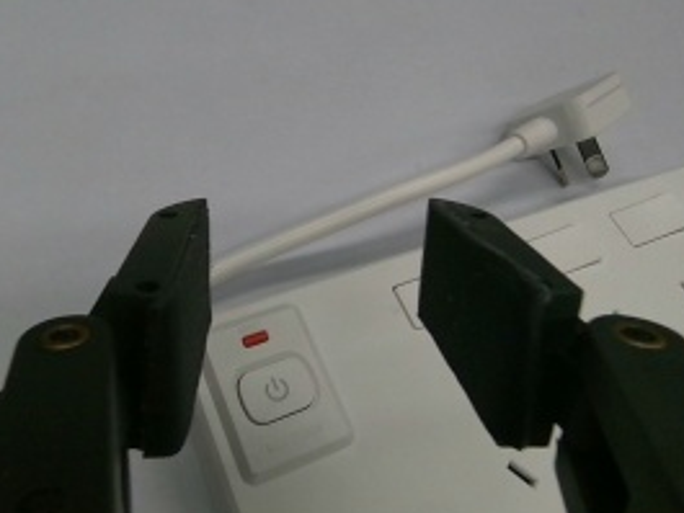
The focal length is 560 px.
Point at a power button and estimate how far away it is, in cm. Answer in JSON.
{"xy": [277, 387], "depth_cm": 13.9}
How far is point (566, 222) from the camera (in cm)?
18.5
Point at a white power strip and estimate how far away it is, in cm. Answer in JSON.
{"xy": [352, 457], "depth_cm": 13.6}
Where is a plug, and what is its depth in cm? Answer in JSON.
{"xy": [584, 109], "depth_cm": 20.0}
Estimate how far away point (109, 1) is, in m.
0.23
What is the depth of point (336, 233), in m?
0.20
